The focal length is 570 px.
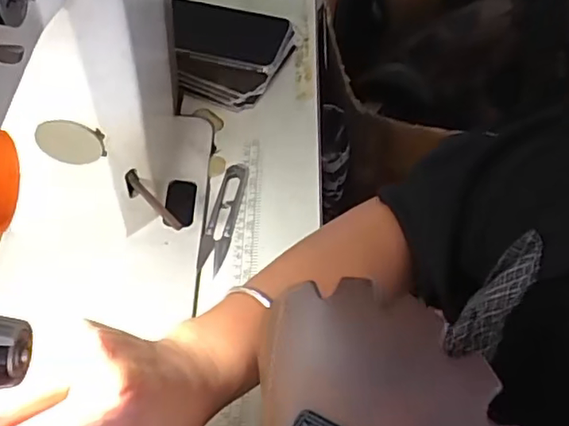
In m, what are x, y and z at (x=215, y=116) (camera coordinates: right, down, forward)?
(-0.074, -0.104, 0.612)

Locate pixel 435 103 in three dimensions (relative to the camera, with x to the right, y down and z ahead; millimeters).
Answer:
(297, -216, 1125)

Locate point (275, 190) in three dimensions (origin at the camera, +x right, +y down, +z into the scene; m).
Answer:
(-0.009, -0.022, 0.547)

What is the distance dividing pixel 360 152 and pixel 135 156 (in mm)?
519

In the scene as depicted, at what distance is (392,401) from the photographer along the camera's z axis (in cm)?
22.0

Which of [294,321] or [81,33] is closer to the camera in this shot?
[294,321]

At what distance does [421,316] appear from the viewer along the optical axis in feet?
0.738

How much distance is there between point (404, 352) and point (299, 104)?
42.6cm

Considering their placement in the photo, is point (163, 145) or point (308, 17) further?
point (308, 17)

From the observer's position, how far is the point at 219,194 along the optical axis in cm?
55.6

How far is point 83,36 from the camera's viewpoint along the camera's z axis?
33.5 centimetres

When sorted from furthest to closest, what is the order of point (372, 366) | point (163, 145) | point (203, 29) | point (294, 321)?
1. point (203, 29)
2. point (163, 145)
3. point (294, 321)
4. point (372, 366)

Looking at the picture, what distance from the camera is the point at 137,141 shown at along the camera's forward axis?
0.443m

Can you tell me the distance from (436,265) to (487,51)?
781 millimetres

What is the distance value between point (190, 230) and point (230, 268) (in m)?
0.055

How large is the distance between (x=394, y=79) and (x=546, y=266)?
820 millimetres

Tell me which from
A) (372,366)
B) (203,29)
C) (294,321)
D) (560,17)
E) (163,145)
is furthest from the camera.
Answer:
(560,17)

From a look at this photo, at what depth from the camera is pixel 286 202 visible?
1.768ft

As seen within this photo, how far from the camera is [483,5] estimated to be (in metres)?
1.044

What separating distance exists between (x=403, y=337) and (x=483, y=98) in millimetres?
1008

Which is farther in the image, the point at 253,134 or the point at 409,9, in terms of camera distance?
the point at 409,9

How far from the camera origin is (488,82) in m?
1.107

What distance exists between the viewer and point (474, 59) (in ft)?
3.507
